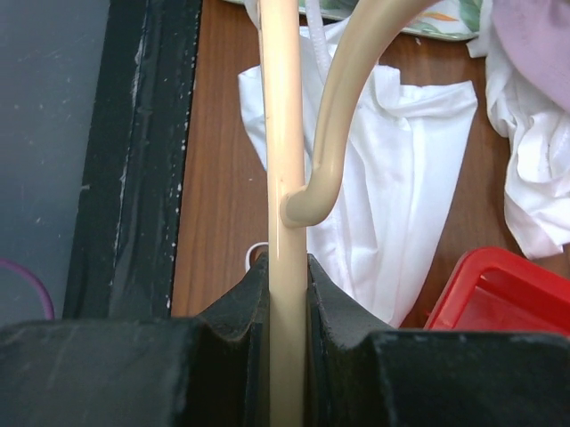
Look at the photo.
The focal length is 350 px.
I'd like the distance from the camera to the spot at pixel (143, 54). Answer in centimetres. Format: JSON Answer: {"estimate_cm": 38.1}
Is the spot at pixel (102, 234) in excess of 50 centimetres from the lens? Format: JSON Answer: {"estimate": false}
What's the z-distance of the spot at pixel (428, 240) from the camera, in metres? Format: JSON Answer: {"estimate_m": 0.298}
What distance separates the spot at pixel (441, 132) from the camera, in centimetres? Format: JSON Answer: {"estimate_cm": 31.3}
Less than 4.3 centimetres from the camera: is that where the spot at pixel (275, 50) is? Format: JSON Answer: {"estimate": false}
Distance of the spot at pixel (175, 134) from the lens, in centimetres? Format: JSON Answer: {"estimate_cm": 36.1}
